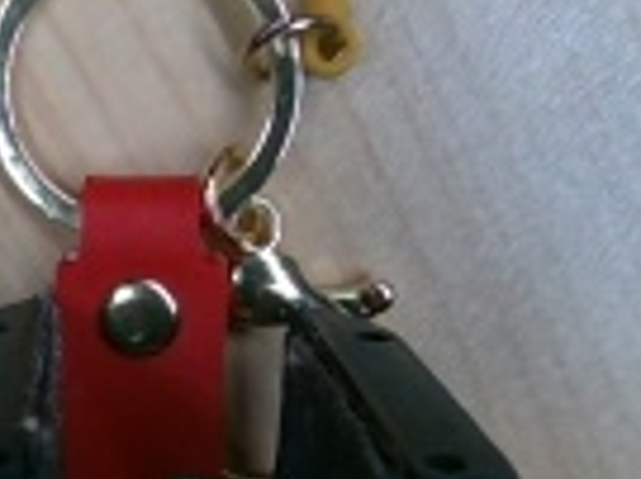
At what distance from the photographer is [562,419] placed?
0.13m

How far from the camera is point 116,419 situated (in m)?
0.09

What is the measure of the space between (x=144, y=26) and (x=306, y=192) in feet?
0.08

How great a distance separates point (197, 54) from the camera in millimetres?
106

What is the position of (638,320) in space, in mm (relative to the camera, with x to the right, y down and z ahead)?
(35, 10, 126)

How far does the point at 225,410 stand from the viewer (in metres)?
0.10

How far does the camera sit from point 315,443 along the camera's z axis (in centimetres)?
8.5

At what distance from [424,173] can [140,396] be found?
0.04 metres

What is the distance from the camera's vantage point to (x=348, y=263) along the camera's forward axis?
115 mm

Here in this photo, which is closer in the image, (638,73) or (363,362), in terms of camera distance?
(363,362)

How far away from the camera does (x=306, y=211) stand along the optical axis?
0.11 m

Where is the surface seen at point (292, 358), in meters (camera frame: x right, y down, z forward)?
(-0.003, 0.010, 0.091)

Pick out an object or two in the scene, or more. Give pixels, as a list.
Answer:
- gold ring (140, 73)
- small clasp (301, 291)

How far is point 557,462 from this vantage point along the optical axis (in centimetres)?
12.7

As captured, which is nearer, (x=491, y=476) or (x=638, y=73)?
(x=491, y=476)
